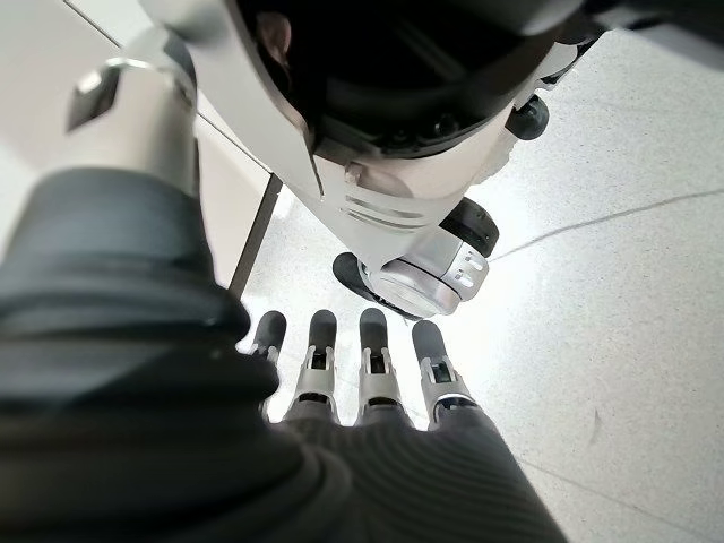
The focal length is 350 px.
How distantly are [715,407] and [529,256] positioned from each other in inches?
11.69

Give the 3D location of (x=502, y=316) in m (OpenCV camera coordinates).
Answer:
(0.247, 0.093, 0.529)

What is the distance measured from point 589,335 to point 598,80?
38.7 centimetres

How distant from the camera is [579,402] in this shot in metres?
0.502

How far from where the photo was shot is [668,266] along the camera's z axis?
50.7 centimetres

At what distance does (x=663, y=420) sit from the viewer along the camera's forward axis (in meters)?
0.482

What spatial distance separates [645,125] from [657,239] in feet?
0.569

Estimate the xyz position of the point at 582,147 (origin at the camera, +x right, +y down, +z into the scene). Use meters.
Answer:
(0.371, -0.161, 0.543)

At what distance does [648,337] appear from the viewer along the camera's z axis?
0.498 m

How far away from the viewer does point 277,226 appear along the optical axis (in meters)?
0.597

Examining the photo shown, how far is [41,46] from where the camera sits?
0.828 ft

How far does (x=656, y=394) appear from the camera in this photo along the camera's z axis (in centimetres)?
48.8

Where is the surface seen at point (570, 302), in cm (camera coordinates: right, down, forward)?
(33.8, 7.1, 51.9)

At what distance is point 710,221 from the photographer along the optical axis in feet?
1.661

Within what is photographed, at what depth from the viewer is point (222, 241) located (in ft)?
1.683

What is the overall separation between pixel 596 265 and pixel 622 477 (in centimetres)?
28.5

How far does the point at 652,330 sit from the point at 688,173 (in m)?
0.236

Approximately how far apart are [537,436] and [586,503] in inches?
3.88
